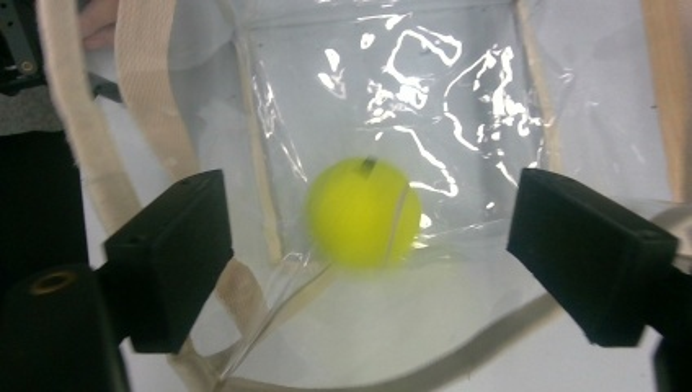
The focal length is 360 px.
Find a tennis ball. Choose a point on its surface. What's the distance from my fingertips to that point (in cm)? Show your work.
Where the fingertips would meet: pixel (373, 216), depth ~ 11.2 cm
Tennis ball: pixel (364, 213), depth ~ 27.7 cm
Ahead = object depth - fingertip depth = 27.7 - 11.2 = 16.5 cm
Right of the fingertips ~ 0.6 cm
Down from the fingertips ~ 0.7 cm
Total distance = sqrt(ahead**2 + right**2 + down**2) = sqrt(16.5**2 + 0.6**2 + 0.7**2) = 16.5 cm
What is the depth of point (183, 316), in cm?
7.6
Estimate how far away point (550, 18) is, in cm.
30.5
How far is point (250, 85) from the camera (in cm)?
29.9
